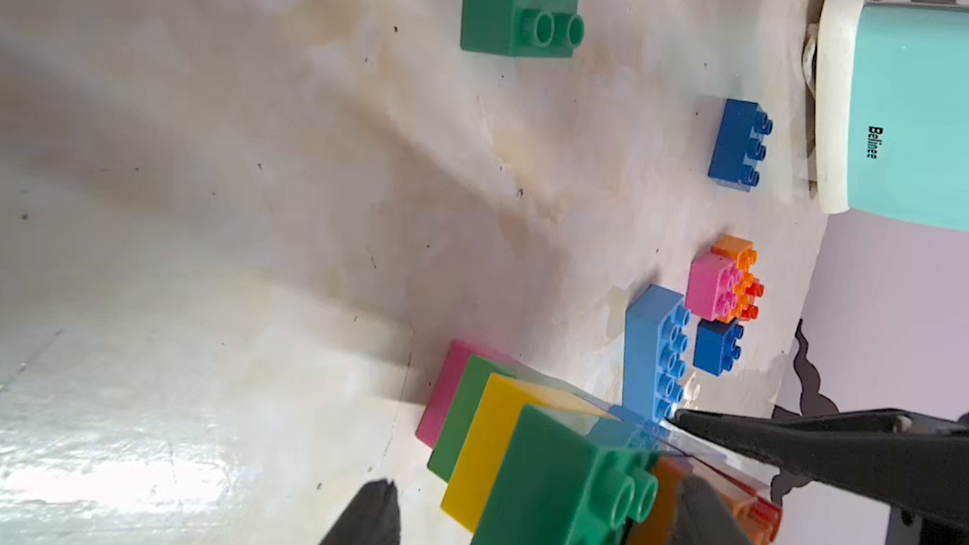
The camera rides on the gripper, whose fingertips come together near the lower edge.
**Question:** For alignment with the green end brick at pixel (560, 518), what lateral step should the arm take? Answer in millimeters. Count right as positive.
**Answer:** 6

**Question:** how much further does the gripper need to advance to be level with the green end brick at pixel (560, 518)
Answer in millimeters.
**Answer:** 10

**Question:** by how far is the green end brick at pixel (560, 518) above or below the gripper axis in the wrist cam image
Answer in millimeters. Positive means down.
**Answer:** 14

